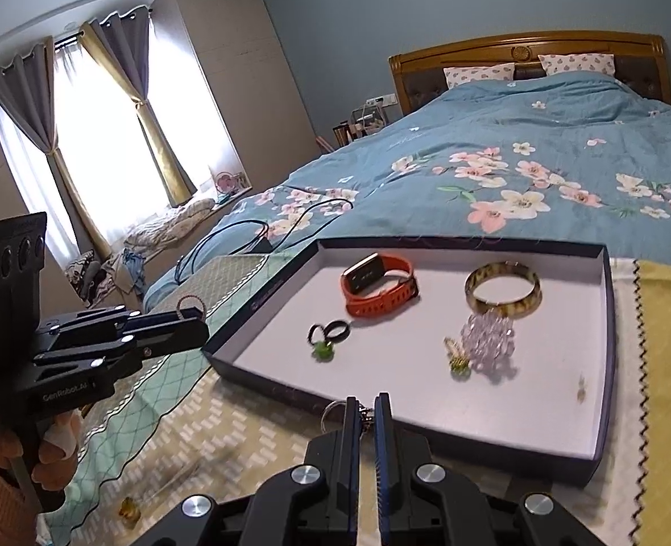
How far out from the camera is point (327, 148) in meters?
2.942

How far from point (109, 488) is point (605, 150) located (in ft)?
3.927

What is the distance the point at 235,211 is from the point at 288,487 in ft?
4.092

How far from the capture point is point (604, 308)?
19.2 centimetres

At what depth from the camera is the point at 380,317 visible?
0.943ft

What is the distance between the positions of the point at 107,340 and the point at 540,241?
0.336 meters

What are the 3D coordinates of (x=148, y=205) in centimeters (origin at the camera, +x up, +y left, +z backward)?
(54.8, 141.1, -234.0)

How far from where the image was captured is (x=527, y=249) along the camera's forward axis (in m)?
0.262

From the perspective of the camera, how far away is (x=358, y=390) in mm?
229

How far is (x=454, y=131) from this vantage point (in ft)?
3.210

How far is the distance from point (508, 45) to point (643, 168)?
153.3cm

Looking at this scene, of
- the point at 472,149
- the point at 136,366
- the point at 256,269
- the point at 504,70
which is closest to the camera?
the point at 136,366

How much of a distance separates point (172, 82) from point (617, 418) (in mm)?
3026

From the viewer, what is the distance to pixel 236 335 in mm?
316

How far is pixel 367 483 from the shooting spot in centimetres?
16.7

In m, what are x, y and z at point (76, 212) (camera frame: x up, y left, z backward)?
(0.471, 1.740, -1.855)

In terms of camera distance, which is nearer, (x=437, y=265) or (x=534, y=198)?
(x=437, y=265)

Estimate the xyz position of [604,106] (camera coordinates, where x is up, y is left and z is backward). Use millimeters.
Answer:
(796, -1142, -1075)

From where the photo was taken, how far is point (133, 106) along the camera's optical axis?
6.918 feet

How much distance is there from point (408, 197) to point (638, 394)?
0.529 m

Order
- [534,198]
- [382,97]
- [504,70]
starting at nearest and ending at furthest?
[534,198], [504,70], [382,97]

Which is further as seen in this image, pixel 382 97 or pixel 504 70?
pixel 382 97

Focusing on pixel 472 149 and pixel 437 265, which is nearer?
pixel 437 265
